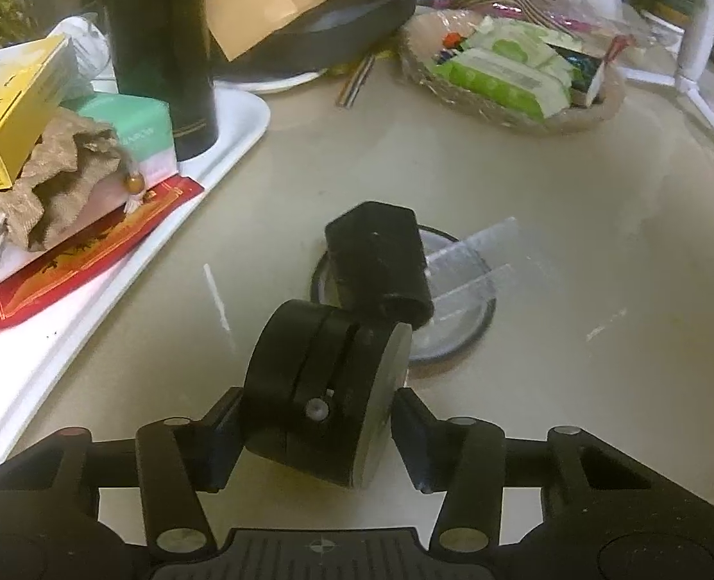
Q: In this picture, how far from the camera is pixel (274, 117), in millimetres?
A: around 339 millimetres
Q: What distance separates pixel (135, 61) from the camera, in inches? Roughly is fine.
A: around 9 inches
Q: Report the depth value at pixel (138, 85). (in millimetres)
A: around 248 millimetres
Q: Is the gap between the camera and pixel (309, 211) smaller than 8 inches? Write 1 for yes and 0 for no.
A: 0
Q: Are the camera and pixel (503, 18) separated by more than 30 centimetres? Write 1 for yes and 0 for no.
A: 1
